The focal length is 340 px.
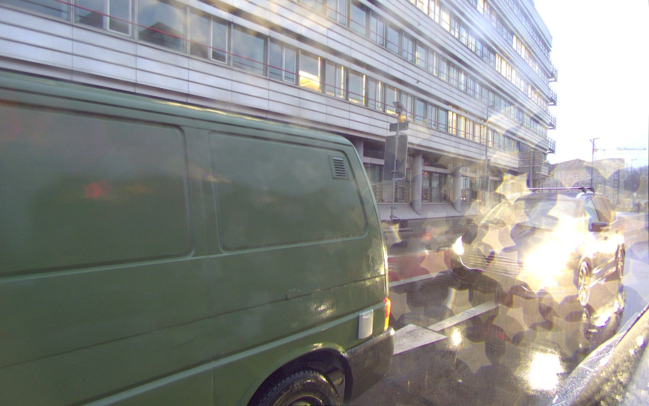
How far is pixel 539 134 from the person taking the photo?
39124mm

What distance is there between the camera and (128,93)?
1300 mm

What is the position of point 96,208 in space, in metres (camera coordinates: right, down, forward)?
(-0.70, 0.03, 1.05)

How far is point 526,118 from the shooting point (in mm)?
35718

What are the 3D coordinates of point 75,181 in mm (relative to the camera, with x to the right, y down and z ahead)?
(-746, -52, 1022)

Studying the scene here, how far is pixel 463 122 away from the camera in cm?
2824

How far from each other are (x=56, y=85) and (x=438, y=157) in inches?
994

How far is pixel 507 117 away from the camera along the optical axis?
30638 mm

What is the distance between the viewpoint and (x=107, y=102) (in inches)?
45.9

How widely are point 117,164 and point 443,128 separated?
24286 millimetres

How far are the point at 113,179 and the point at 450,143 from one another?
2394 centimetres

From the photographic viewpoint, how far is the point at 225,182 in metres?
1.51

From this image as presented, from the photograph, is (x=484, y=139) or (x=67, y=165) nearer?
(x=67, y=165)

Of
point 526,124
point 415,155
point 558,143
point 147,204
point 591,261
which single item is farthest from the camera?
point 558,143

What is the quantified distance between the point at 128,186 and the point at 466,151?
26254 millimetres

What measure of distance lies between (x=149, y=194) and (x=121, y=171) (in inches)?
4.4

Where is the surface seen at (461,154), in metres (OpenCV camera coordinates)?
(10.25, -3.14, 24.38)

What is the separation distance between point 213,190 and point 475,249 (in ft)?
16.3

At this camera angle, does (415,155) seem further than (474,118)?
No

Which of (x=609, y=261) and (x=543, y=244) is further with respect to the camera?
(x=609, y=261)

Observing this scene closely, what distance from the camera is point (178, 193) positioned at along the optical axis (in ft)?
3.99

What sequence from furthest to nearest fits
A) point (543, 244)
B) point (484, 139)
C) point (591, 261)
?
point (484, 139) → point (591, 261) → point (543, 244)

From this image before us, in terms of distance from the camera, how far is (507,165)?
31.4 m
